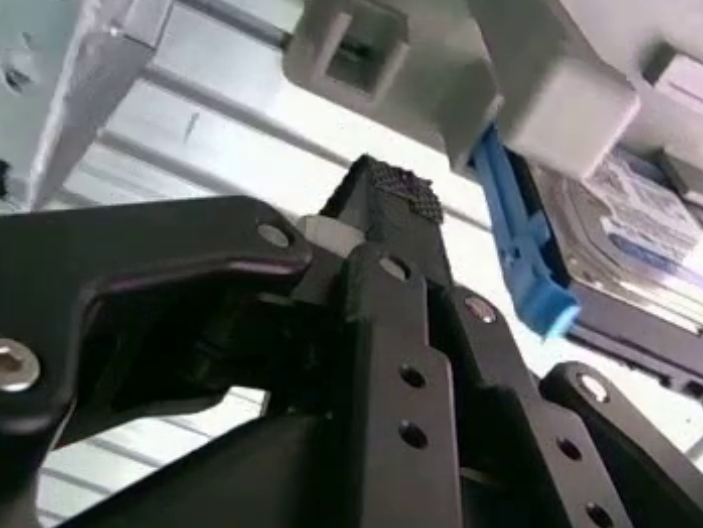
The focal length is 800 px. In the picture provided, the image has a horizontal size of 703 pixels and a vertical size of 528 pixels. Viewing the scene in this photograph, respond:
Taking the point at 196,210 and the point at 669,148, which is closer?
the point at 196,210

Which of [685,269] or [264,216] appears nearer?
[264,216]

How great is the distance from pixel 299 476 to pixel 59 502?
488 mm

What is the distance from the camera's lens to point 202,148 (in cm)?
37.9

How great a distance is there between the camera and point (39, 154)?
193 millimetres

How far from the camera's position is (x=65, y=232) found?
90mm

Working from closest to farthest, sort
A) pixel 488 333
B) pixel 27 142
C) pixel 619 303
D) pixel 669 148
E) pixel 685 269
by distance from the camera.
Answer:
pixel 488 333 < pixel 27 142 < pixel 619 303 < pixel 685 269 < pixel 669 148

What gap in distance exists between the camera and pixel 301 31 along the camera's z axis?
1.120ft

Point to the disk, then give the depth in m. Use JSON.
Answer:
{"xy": [641, 248], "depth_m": 0.267}

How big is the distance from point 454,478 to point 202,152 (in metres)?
0.319

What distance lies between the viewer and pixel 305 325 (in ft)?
0.361

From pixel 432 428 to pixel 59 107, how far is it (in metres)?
0.139

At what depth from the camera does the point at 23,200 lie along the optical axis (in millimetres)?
205

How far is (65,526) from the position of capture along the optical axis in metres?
0.066

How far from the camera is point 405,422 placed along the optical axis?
0.085 m

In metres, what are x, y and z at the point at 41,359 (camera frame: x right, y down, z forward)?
(-0.028, 0.009, 0.073)

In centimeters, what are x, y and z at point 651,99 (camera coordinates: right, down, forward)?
(13.1, -7.2, 35.1)
